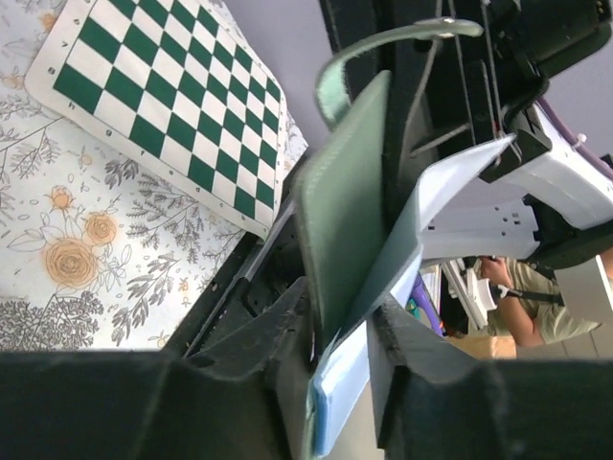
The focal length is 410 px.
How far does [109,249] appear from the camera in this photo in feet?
1.24

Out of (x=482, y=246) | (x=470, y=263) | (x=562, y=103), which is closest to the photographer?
(x=482, y=246)

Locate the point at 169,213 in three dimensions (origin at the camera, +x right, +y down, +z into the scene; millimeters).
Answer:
(-142, -17, 445)

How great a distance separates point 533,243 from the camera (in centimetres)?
46.0

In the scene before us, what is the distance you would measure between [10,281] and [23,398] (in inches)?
13.04

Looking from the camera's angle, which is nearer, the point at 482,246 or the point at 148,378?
the point at 148,378

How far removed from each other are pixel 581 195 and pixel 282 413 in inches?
16.28

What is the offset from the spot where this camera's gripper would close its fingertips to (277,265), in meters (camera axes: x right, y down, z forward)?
(-0.049, 0.027, 0.404)

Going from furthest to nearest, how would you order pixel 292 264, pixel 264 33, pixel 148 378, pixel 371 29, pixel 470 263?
pixel 470 263, pixel 264 33, pixel 292 264, pixel 371 29, pixel 148 378

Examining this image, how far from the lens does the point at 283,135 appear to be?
69.7 cm

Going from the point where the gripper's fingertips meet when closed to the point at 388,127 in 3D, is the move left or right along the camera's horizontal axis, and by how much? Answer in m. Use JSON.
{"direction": "right", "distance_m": 0.019}

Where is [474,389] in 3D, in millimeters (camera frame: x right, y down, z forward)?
(16, 15, 37)

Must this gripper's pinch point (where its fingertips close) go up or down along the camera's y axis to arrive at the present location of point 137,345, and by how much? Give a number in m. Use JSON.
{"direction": "down", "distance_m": 0.080}

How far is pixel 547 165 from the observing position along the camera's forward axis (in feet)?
1.08

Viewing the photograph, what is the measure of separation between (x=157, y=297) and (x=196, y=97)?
271 mm

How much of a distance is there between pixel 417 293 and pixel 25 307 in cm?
77.4

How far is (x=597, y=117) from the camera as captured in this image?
24.46 inches

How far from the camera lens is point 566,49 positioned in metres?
0.24

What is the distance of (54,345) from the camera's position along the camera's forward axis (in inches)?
12.43

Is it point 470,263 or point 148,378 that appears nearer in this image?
point 148,378

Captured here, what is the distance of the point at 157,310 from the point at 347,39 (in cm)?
31.1

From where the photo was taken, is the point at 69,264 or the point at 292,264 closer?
the point at 69,264

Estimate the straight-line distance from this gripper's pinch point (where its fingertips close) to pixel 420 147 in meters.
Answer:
0.06

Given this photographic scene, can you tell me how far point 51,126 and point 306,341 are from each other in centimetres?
35.2

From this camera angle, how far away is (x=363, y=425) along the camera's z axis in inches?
24.65

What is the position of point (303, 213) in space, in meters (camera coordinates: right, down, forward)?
(-0.001, -0.004, 0.099)

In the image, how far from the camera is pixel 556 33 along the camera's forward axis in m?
0.22
